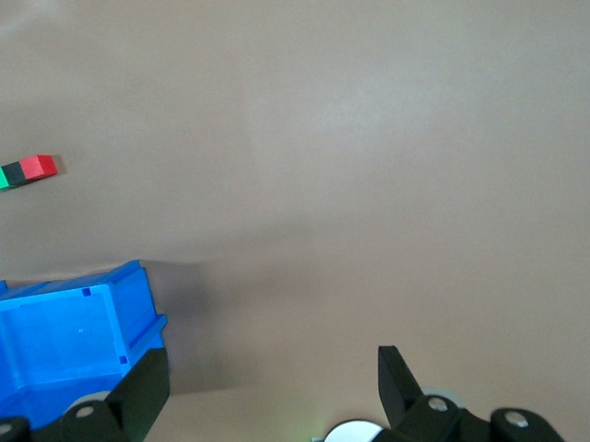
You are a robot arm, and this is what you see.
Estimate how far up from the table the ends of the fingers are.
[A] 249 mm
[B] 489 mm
[B]
